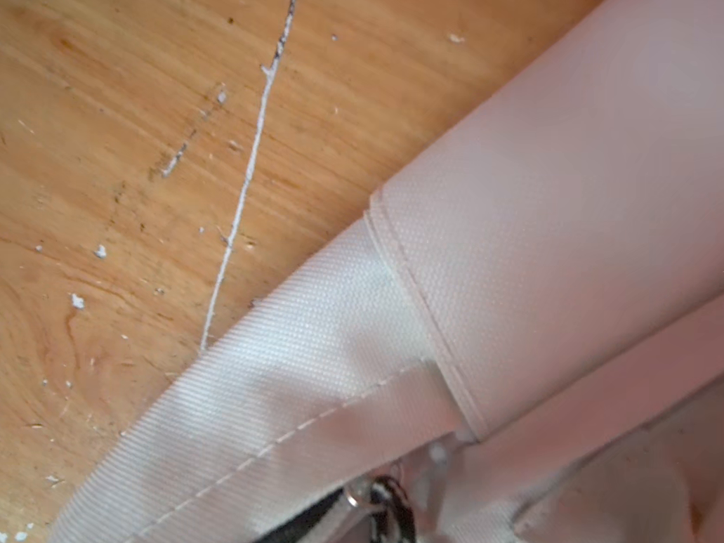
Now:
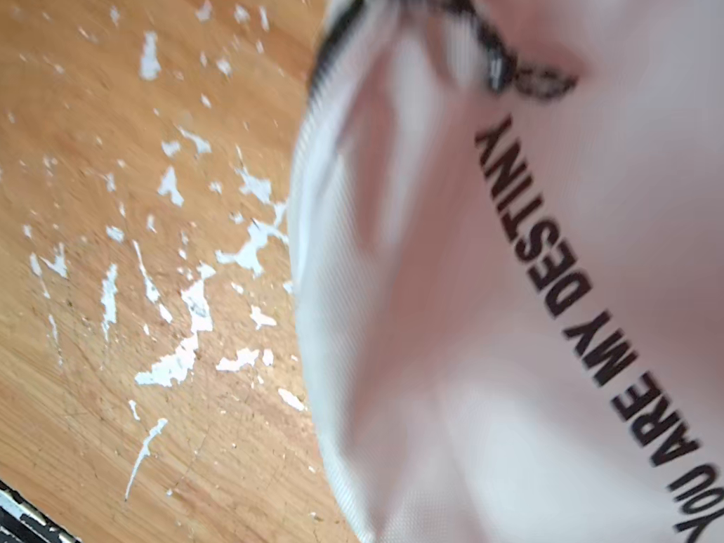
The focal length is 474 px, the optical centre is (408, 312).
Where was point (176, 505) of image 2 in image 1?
out of view
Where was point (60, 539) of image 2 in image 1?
out of view
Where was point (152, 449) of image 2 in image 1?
out of view
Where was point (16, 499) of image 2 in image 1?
out of view
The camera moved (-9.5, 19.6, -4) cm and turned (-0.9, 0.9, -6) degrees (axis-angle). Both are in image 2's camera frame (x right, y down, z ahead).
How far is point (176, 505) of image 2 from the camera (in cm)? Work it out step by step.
In image 1: out of view, so can't triangulate
Estimated depth ≈ 25.1 cm
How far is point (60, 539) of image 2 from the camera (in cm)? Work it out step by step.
In image 1: out of view, so can't triangulate
Estimated depth ≈ 26.8 cm
